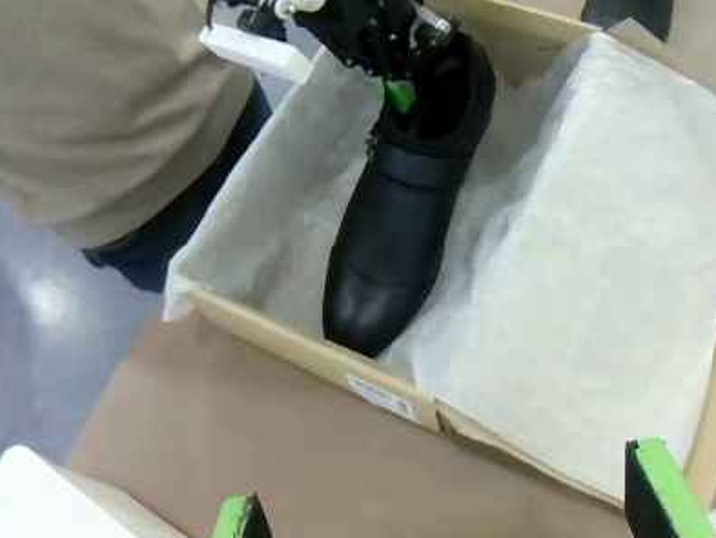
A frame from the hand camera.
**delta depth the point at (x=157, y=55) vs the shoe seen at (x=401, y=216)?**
0.104 meters, approximately.

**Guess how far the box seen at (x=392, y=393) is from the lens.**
0.413 meters from the camera.

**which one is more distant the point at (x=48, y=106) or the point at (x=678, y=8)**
The point at (x=678, y=8) is further.

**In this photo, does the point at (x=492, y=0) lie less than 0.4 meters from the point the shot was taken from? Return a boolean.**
False

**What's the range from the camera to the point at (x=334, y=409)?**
It's roughly 0.521 meters from the lens.

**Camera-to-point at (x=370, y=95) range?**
Somewhere near 0.563 meters.

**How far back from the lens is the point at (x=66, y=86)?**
The point at (x=66, y=86) sits about 0.505 meters away.

